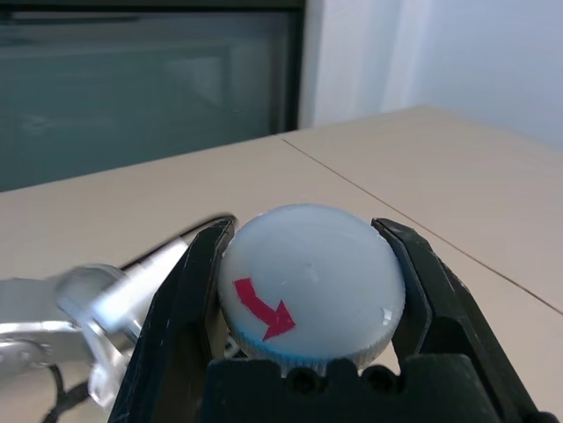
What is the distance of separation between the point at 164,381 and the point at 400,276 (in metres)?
0.066

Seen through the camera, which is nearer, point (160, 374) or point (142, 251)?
point (160, 374)

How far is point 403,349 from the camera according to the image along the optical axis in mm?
92

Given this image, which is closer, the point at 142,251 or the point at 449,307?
the point at 449,307

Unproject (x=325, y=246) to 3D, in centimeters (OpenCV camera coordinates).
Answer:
(1.4, 1.0, 10.0)

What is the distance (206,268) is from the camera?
0.308ft

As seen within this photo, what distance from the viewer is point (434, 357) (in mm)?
64

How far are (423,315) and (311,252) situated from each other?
0.108 ft

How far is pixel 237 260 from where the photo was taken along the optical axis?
99 mm

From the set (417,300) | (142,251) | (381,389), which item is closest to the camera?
(381,389)

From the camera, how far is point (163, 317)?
80 mm

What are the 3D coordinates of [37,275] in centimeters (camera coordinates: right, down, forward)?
(-31.4, 8.5, 45.1)

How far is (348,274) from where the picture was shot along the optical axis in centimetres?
9.4

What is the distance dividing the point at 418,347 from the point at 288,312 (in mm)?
33

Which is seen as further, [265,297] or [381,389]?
[265,297]

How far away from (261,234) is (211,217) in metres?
0.486

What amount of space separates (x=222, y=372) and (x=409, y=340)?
52 mm

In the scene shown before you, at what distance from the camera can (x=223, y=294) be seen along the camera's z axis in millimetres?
93

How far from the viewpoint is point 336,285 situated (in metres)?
0.092

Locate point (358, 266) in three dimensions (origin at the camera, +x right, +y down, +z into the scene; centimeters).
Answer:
(2.3, 1.5, 9.5)

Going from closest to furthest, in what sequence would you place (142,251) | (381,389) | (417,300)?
(381,389)
(417,300)
(142,251)

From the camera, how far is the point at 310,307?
8.9 centimetres

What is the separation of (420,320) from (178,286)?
6.1 cm
